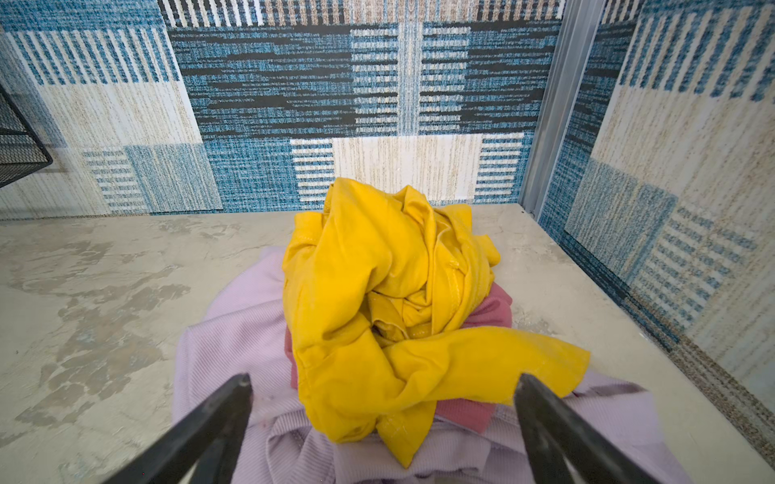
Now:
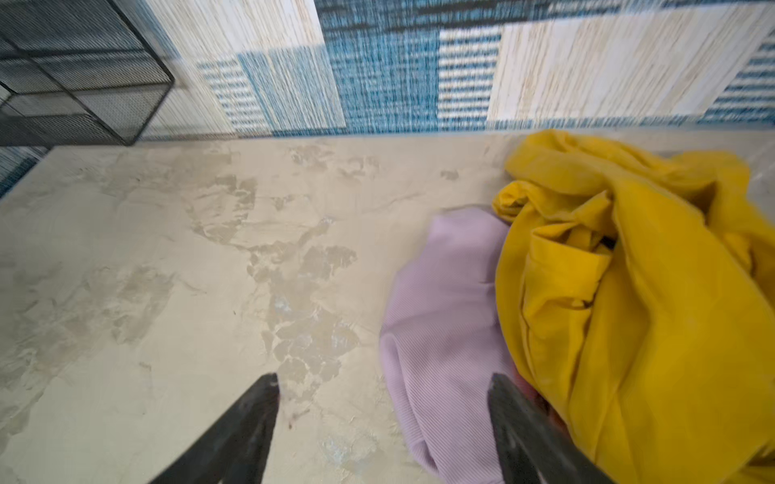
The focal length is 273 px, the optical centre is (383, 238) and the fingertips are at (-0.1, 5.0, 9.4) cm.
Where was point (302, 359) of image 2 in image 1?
[84, 383]
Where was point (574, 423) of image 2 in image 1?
[289, 319]
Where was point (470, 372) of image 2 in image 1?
[261, 356]
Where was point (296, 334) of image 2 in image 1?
[89, 360]
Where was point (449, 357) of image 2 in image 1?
[242, 344]
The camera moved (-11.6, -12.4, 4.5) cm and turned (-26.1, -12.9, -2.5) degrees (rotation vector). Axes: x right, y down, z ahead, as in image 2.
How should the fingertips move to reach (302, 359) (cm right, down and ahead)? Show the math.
Same point in image 1: (84, 383)
Lens distortion: small
With the camera's turn undone = (84, 383) rotated by (26.1, 12.9, 2.5) degrees = (212, 227)
Shift in y = 227 − 359 = -132 px
Pixels from centre = 227 − 238 = -11 px
Depth = (focal length × move down − pixels from centre × move ahead) / shift = (273 × (-12.4) − (-11) × 4.5) / (-132) = (-3385.2 − (-49.5)) / (-132) = -3335.7 / (-132) = 25.3 cm
Right of the camera ≈ -7.4 cm
Down from the camera ≈ 10.5 cm
Offset = (right, down, depth) − fingertips = (-7.4, 10.5, 25.3) − (-0.1, 5.0, 9.4) = (-7.3, 5.5, 15.9) cm
Between the fingers? no
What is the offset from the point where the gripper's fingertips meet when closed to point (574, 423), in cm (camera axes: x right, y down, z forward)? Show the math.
Same point in image 1: (289, 319)
Lens distortion: small
With the camera's turn undone = (289, 319) rotated by (26.1, 12.9, 2.5) degrees = (356, 188)
Shift in y = 188 − 423 = -235 px
Pixels from centre = 188 − 238 = -50 px
Depth = (focal length × move down − pixels from centre × move ahead) / shift = (273 × (-12.4) − (-50) × 4.5) / (-235) = (-3385.2 − (-225)) / (-235) = -3160.2 / (-235) = 13.4 cm
Right of the camera ≈ 9.4 cm
Down from the camera ≈ 8.5 cm
Offset = (right, down, depth) − fingertips = (9.4, 8.5, 13.4) − (-0.1, 5.0, 9.4) = (9.5, 3.5, 4.0) cm
Between the fingers? no
